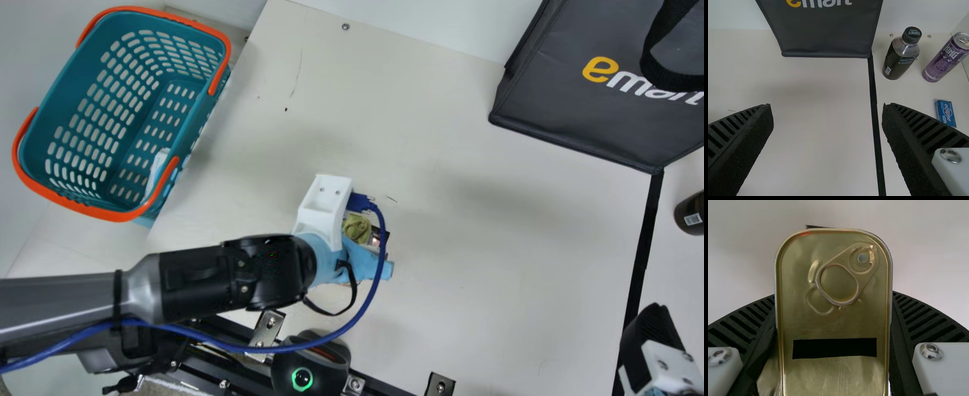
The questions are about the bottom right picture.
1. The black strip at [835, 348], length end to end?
41 mm
